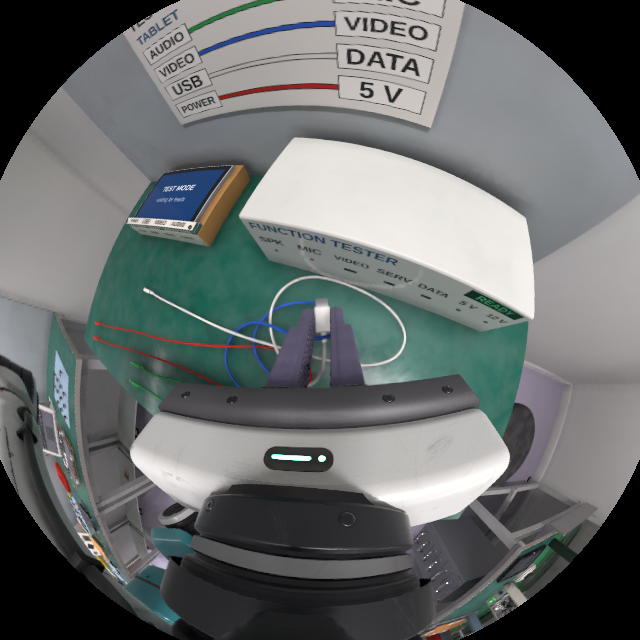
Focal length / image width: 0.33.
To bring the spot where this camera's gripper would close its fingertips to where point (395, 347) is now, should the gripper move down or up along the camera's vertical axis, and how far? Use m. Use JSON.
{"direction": "down", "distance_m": 0.039}

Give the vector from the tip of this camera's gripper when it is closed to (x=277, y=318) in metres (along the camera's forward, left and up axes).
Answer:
(0.090, 0.064, 0.001)

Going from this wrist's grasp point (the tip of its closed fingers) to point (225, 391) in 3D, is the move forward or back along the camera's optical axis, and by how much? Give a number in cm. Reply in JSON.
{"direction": "back", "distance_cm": 13.1}

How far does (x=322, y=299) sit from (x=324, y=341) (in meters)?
0.042

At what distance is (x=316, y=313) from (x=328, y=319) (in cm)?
1.3

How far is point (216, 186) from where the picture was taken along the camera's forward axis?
11.50 inches

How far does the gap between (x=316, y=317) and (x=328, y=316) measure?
12mm

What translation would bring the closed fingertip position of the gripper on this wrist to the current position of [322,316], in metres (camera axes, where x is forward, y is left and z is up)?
(-0.002, 0.000, 0.003)

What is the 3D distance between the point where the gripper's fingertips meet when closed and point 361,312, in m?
0.099

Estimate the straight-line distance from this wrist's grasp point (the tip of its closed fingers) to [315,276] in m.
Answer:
0.111

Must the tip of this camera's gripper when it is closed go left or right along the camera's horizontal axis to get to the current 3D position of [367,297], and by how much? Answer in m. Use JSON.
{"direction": "right", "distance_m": 0.065}

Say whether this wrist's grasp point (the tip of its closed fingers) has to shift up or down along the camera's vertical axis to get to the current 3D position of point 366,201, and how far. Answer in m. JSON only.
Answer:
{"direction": "up", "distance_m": 0.120}

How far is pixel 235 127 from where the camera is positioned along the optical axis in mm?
228

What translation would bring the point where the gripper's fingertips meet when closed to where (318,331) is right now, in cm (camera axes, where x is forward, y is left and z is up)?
(-0.3, 0.4, -1.2)

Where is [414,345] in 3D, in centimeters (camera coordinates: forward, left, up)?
(27.6, -13.4, -3.6)

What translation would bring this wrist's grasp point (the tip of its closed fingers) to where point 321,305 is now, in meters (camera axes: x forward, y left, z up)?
(0.002, 0.001, 0.014)

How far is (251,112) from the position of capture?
196 millimetres

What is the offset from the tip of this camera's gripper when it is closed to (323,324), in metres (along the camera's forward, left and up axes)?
(-0.003, 0.000, -0.005)

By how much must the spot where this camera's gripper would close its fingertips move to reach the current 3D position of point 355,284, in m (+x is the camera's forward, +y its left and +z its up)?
(0.083, -0.047, 0.049)

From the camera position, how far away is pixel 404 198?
0.609 feet
